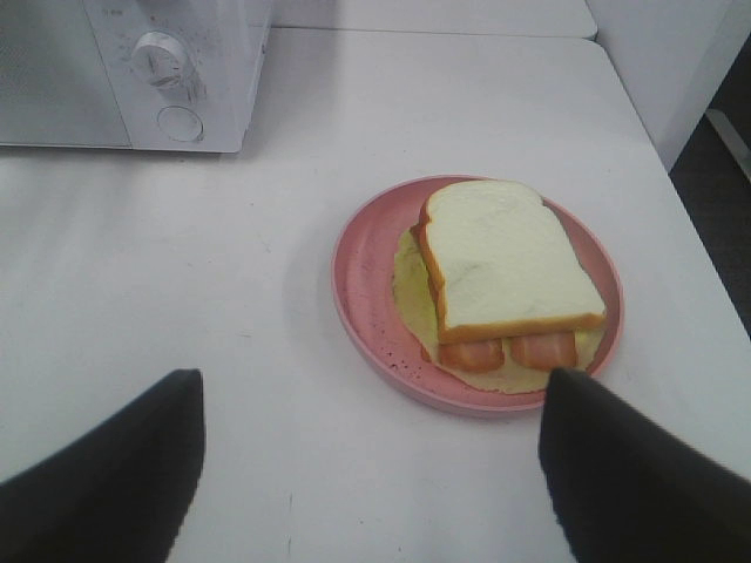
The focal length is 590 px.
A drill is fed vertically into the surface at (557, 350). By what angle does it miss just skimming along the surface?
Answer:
About 63°.
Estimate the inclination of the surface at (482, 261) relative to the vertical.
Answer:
About 89°.
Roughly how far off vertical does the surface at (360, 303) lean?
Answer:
About 84°.
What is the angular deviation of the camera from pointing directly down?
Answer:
About 38°.
